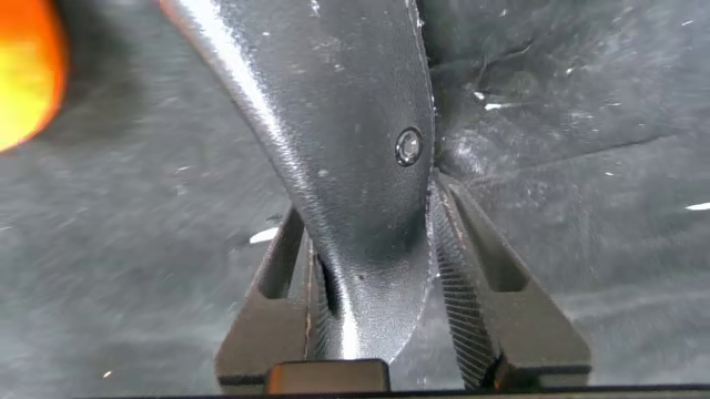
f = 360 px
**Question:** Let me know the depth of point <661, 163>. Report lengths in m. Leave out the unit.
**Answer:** 0.161

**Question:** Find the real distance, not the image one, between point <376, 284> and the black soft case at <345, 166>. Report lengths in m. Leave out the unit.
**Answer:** 0.037

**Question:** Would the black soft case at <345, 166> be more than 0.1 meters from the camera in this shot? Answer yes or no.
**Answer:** No.

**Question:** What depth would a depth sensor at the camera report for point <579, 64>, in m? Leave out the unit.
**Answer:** 0.135

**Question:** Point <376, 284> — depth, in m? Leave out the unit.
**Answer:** 0.097

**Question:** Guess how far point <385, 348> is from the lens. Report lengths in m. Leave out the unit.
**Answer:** 0.111

